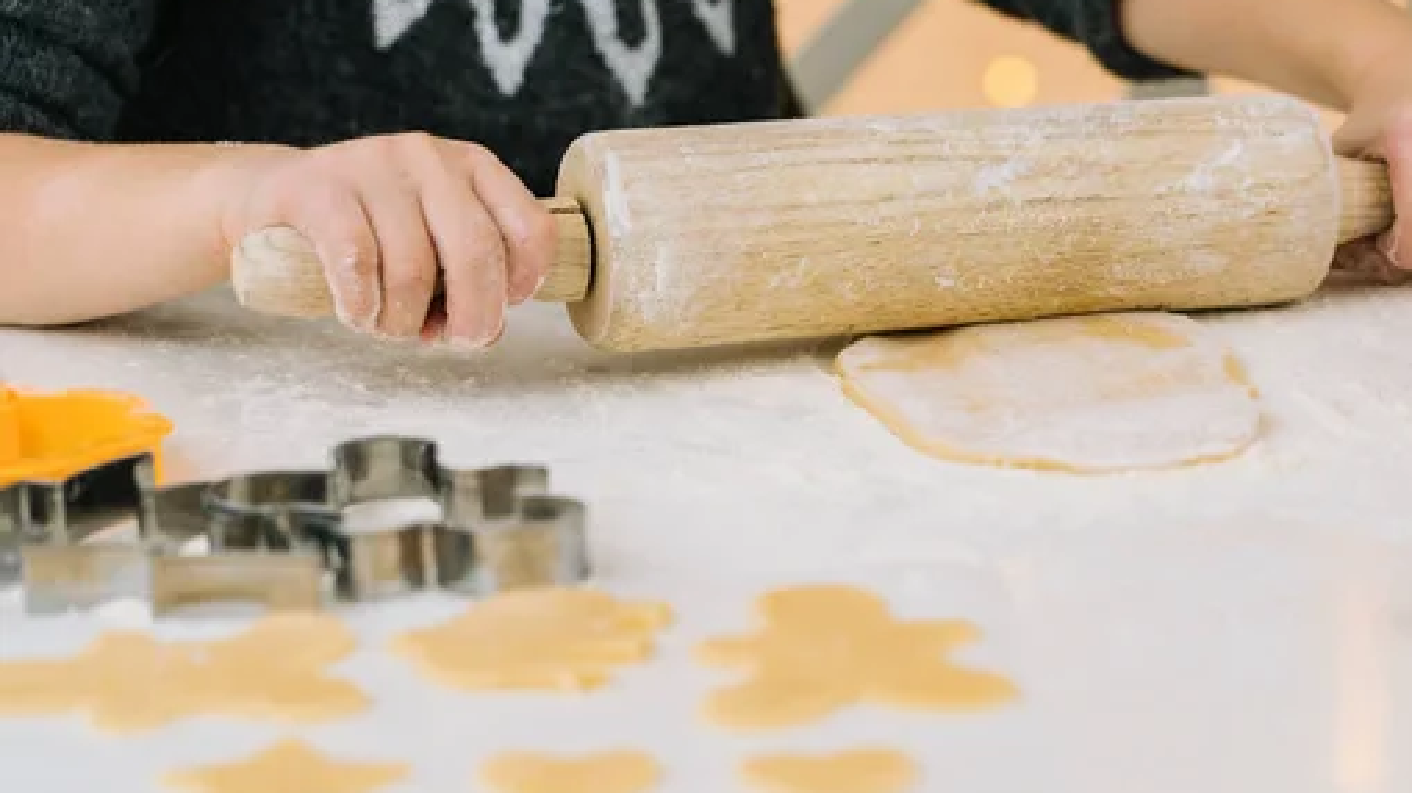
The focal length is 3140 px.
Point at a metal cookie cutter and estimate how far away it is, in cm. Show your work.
Position in the image: (409, 553)
Endpoints: (203, 506), (583, 536)
Span in the image = sqrt((583 - 203)**2 + (536 - 506)**2) = 381 px
Real span ~ 10.0 cm
Depth = focal length * real span / span in the image = 3140 * 10.0 / 381 = 82.4 cm
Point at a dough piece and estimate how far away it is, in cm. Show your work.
Position in the image: (1058, 392)
Endpoints: (847, 386), (1258, 403)
Span in the image = sqrt((1258 - 847)**2 + (403 - 386)**2) = 411 px
Real span ~ 12.7 cm
Depth = focal length * real span / span in the image = 3140 * 12.7 / 411 = 97.0 cm
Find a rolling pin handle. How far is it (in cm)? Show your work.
Position in the image: (309, 289)
Endpoints: (231, 278), (592, 253)
Span in the image = sqrt((592 - 231)**2 + (278 - 253)**2) = 362 px
Real span ~ 11.2 cm
Depth = focal length * real span / span in the image = 3140 * 11.2 / 362 = 97.1 cm
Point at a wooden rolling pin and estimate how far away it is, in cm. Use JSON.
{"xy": [922, 220], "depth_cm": 102.6}
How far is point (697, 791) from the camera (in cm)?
70.8
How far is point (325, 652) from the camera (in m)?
0.774
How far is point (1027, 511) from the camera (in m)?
0.875
